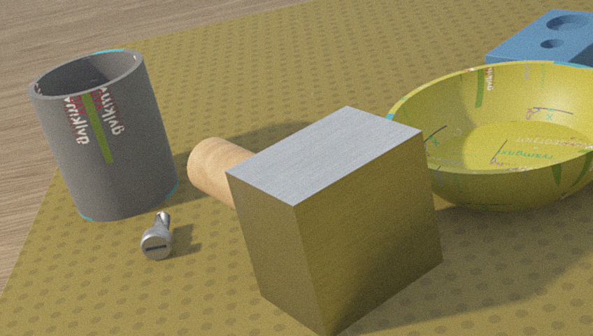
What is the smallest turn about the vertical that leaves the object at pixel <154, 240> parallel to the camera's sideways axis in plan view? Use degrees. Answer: 89
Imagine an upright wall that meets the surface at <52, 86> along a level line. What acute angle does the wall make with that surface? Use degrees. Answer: 0
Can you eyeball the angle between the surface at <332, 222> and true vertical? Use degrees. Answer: 0
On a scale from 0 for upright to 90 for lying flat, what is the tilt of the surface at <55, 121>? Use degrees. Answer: 0
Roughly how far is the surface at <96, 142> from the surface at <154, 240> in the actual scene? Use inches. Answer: 3
